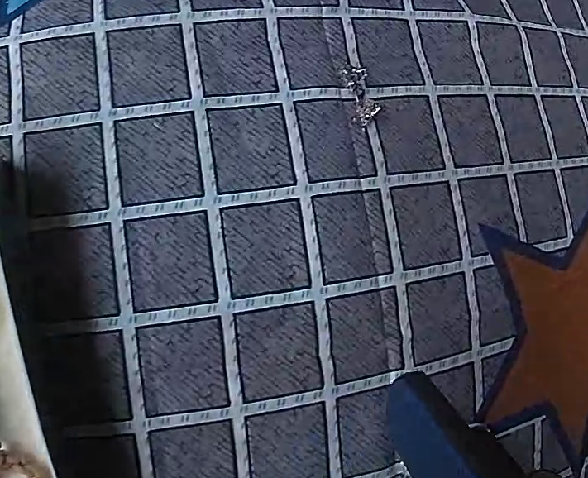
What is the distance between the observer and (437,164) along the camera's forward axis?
0.801 ft

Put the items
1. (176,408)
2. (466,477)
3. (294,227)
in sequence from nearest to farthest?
(466,477), (176,408), (294,227)

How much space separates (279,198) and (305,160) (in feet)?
0.069

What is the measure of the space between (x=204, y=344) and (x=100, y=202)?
0.072 meters

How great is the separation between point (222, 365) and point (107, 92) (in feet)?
0.419

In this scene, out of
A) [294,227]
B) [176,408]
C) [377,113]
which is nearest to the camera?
[176,408]

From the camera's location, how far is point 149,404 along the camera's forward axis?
0.192 metres

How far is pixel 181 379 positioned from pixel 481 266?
0.152m

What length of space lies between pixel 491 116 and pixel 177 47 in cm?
16.8

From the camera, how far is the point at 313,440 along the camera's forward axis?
0.208m

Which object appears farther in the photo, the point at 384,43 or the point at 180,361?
the point at 384,43

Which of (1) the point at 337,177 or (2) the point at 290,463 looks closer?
(2) the point at 290,463

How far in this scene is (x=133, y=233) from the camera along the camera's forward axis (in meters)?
0.200

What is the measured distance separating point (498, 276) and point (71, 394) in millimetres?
205

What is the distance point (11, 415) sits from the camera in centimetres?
17.3

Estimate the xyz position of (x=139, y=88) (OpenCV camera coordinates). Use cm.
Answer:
(-6.6, -6.7, 20.9)

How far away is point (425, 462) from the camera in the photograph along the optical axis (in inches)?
3.66

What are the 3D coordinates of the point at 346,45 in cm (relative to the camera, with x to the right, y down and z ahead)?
(2.9, -9.4, 24.0)

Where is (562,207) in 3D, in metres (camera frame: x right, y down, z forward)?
(0.157, -0.017, 0.265)

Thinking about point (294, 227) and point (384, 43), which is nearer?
point (294, 227)

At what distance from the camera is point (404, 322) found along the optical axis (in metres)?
0.226

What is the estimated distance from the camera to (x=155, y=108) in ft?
0.688

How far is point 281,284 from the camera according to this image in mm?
214
